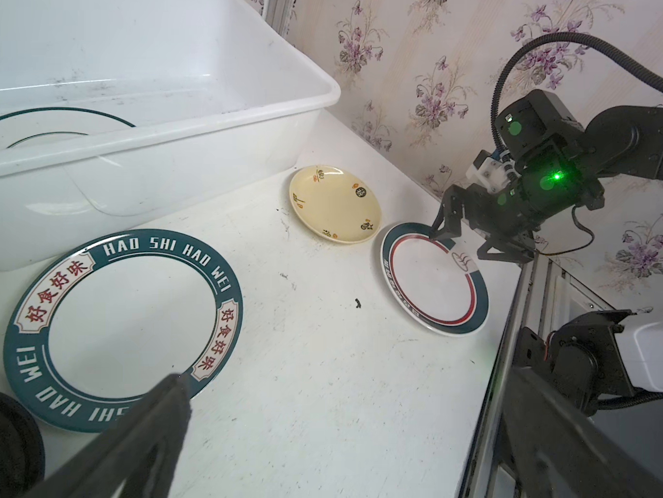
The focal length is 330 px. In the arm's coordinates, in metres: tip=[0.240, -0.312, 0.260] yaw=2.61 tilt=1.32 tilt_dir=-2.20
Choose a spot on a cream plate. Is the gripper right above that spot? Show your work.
Cream plate: pixel (335, 204)
Where the gripper would land: below the image
Offset right in the image ≈ 0.070 m
Offset up in the image ≈ 0.351 m
Image right, in the arm's axes = (cos(yaw), sin(yaw)) = (cos(2.61), sin(2.61)) = (-0.862, 0.507)
Image up, in the arm's axes = (-sin(yaw), cos(yaw)) = (-0.507, -0.862)
Move = offset right · image right + offset up · image up = 0.070 · (-0.862, 0.507) + 0.351 · (-0.507, -0.862) = (-0.238, -0.267) m
Goal = tip + move = (0.240, -0.312) + (-0.238, -0.267) = (0.002, -0.579) m
Length of the move = √((-0.238)² + (-0.267)²) = 0.358 m
Lined up (within 0.02 m)? 0.358 ≥ 0.02, so no
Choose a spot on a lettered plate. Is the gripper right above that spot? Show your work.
Lettered plate: pixel (132, 311)
Where the gripper would land: below the image
Offset right in the image ≈ -0.130 m
Offset up in the image ≈ 0.135 m
Image right, in the arm's axes = (cos(yaw), sin(yaw)) = (cos(2.61), sin(2.61)) = (-0.862, 0.507)
Image up, in the arm's axes = (-sin(yaw), cos(yaw)) = (-0.507, -0.862)
Move = offset right · image right + offset up · image up = -0.130 · (-0.862, 0.507) + 0.135 · (-0.507, -0.862) = (0.044, -0.182) m
Goal = tip + move = (0.240, -0.312) + (0.044, -0.182) = (0.284, -0.494) m
Length of the move = √(0.044² + (-0.182)²) = 0.187 m
Lined up (within 0.02 m)? 0.187 ≥ 0.02, so no
